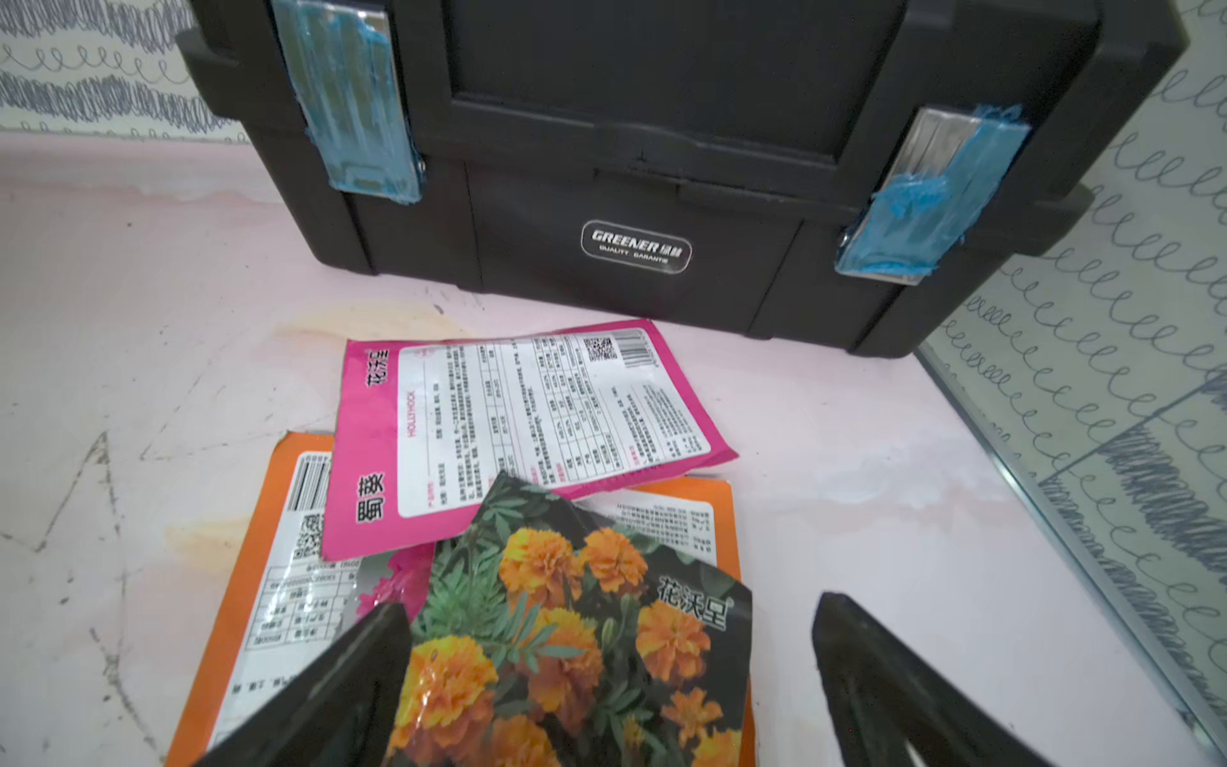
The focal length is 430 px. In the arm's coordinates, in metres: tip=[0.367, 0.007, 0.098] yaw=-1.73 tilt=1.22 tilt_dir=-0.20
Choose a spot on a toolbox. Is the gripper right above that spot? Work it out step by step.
Toolbox: at (636, 132)
Going straight down, the gripper lands at: (586, 683)
Error right in the image ≈ 0.006 m
Error up in the image ≈ 0.171 m
Image right, in the arm's axes = (cos(yaw), sin(yaw)) = (cos(-1.73), sin(-1.73)) = (-0.159, -0.987)
Image up, in the arm's axes = (-sin(yaw), cos(yaw)) = (0.987, -0.159)
Move = error right × image right + error up × image up = 0.006 × (-0.159, -0.987) + 0.171 × (0.987, -0.159) = (0.168, -0.033) m
Goal = tip + move = (0.367, 0.007) + (0.168, -0.033) = (0.535, -0.026) m
Distance to move = √(0.168² + (-0.033)²) = 0.171 m
Lined up (within 0.02 m)? 0.171 ≥ 0.02, so no
